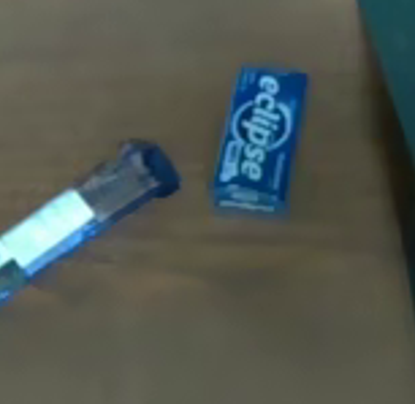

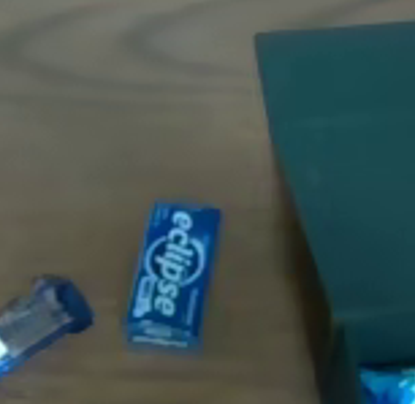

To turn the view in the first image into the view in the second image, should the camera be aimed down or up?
Up
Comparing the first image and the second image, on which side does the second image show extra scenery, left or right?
Right
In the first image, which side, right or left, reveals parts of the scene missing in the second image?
Left
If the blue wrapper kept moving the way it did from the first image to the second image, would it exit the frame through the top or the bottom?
The bottom
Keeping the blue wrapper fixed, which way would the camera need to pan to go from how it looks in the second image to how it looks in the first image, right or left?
Left
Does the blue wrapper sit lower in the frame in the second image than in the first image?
Yes
